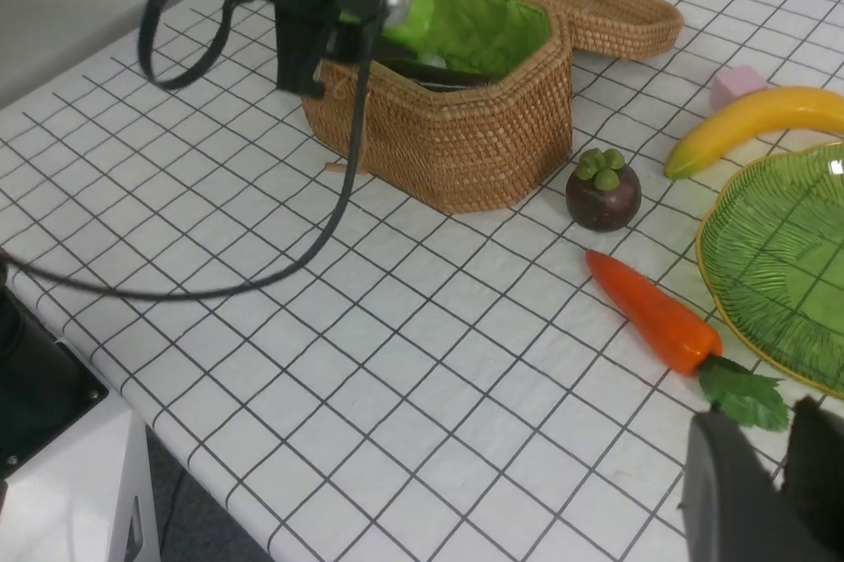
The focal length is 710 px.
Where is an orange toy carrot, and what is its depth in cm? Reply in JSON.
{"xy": [681, 337], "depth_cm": 50.4}
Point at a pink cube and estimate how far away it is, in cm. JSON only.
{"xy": [737, 82], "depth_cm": 66.5}
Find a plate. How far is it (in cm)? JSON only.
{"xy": [834, 231], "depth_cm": 58.9}
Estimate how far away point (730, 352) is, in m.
0.529
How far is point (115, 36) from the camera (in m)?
0.932
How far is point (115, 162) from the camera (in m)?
0.750
